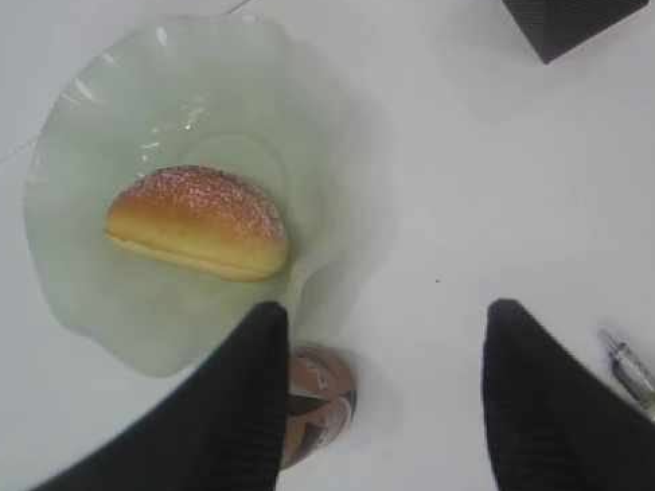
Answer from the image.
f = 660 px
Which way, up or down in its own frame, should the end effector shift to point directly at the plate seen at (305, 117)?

Down.

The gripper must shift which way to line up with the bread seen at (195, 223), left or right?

Left.

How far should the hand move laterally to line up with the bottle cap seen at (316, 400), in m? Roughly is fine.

Left by 0.03m.

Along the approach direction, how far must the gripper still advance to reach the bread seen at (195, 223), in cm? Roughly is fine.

24cm.

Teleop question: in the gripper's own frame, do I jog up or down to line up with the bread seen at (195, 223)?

Down.

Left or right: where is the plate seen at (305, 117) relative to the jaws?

Left.

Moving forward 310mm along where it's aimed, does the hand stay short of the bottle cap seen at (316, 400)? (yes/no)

No.

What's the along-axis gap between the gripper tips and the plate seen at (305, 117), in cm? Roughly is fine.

30cm.

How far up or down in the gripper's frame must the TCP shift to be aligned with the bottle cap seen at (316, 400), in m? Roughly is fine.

Down by 0.15m.

